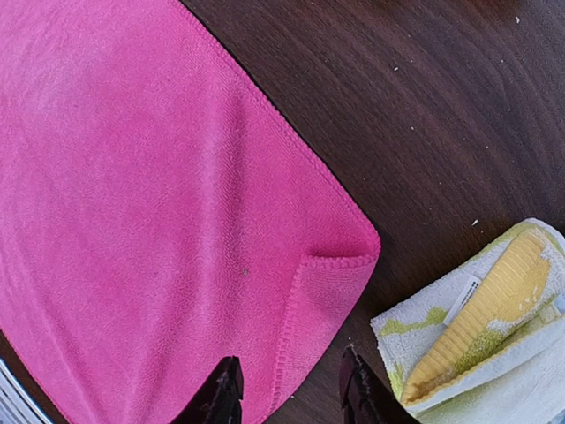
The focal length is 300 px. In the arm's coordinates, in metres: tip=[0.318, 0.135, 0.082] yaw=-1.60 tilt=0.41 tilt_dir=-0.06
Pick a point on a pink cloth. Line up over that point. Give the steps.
Pink cloth: at (177, 234)
Where the gripper would land: (289, 309)
Gap right in the image ≈ -0.063 m
Gap up in the image ≈ 0.041 m
Image right, in the arm's axes = (cos(yaw), sin(yaw)) = (cos(-1.60), sin(-1.60)) = (-0.029, -1.000)
Image up, in the arm's axes = (-sin(yaw), cos(yaw)) = (1.000, -0.029)
Move = gap right * image right + gap up * image up = -0.063 * (-0.029, -1.000) + 0.041 * (1.000, -0.029) = (0.043, 0.062) m
New position = tip + move = (0.318, 0.135) + (0.043, 0.062) = (0.361, 0.197) m
Distance to move = sqrt(0.043^2 + 0.062^2) = 0.075 m
Lined up to begin with (within 0.02 m)? 0.075 >= 0.02, so no
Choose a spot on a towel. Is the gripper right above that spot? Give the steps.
Towel: at (471, 348)
Where the gripper would land: (289, 309)
Gap right in the image ≈ 0.094 m
Gap up in the image ≈ -0.018 m
Image right, in the arm's axes = (cos(yaw), sin(yaw)) = (cos(-1.60), sin(-1.60)) = (-0.029, -1.000)
Image up, in the arm's axes = (-sin(yaw), cos(yaw)) = (1.000, -0.029)
Move = gap right * image right + gap up * image up = 0.094 * (-0.029, -1.000) + (-0.018) * (1.000, -0.029) = (-0.021, -0.093) m
New position = tip + move = (0.318, 0.135) + (-0.021, -0.093) = (0.297, 0.042) m
Distance to move = sqrt((-0.021)^2 + (-0.093)^2) = 0.095 m
Lined up (within 0.02 m)? 0.095 >= 0.02, so no
